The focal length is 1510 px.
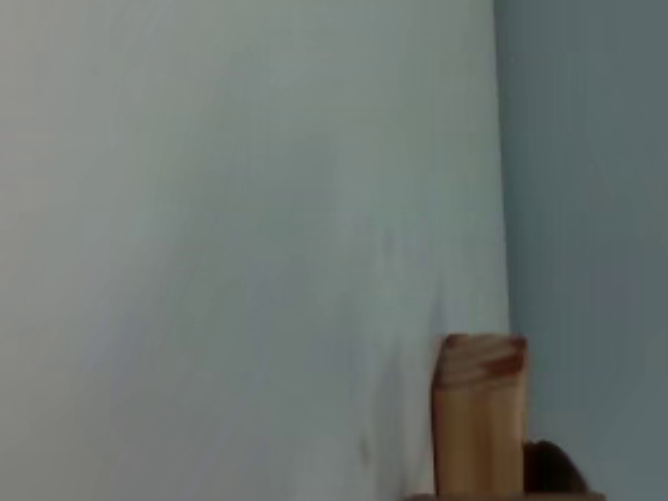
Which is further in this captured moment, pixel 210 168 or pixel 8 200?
pixel 210 168

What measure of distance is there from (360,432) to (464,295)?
0.536 ft

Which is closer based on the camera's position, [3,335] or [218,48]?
[3,335]

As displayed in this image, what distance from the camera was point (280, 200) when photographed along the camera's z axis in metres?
0.156

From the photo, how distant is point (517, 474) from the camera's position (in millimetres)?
278

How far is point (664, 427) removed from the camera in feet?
1.726

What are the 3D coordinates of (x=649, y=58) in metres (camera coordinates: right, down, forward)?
(0.104, -0.064, 0.497)

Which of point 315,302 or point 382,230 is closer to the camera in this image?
point 315,302

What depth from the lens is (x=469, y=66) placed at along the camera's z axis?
40.5 cm

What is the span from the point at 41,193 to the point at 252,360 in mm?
54

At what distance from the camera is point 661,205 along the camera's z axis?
0.508 metres

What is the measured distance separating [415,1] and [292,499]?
5.80 inches

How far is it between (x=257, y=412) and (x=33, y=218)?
0.058 metres

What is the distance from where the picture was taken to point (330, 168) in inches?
7.30

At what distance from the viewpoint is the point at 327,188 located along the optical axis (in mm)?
183

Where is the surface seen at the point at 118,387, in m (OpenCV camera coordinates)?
(-0.014, 0.009, 0.102)

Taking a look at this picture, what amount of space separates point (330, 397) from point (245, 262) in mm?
44

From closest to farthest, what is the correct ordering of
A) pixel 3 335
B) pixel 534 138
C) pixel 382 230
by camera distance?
pixel 3 335 → pixel 382 230 → pixel 534 138

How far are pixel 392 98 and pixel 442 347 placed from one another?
73 mm

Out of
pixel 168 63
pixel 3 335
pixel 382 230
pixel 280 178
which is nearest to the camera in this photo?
pixel 3 335

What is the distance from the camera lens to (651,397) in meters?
0.525

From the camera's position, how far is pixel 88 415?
97 millimetres

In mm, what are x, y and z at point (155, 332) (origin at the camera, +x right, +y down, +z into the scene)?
(-13, 6, 111)
